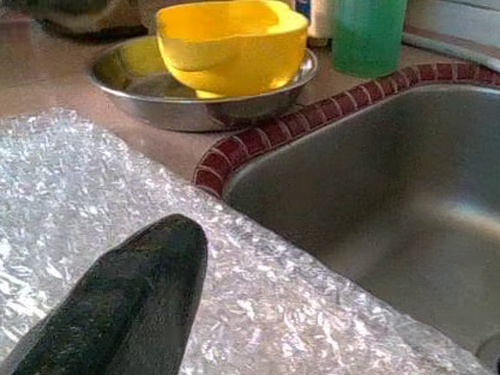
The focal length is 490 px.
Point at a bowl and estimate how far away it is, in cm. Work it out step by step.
Location: (236, 48)
Edges: (160, 48), (305, 48)
Size in the image = 305 - 160 = 145 px
True size ~ 9.6 cm
Distance = focal length * true size / size in the image = 490 * 9.6 / 145 = 32.4 cm
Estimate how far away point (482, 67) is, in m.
0.45
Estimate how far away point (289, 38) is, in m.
0.32
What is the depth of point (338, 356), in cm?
14.6
